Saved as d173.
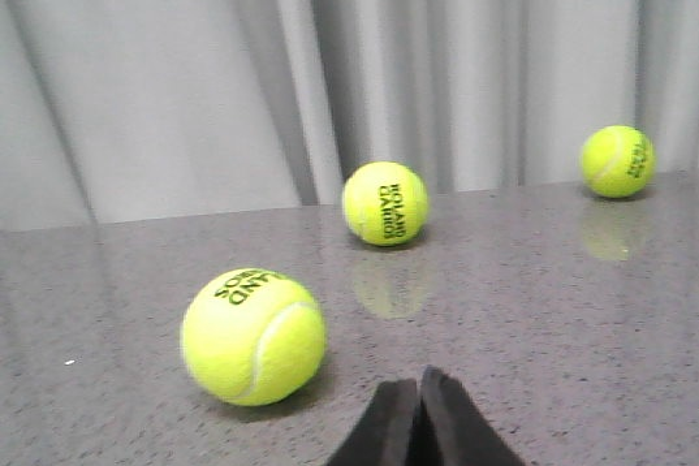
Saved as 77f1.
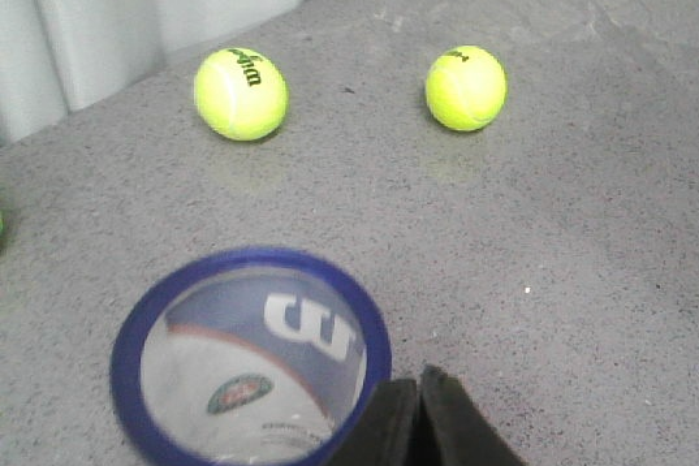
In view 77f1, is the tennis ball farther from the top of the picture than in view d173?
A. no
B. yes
A
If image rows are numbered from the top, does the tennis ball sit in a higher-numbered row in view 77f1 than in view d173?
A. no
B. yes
A
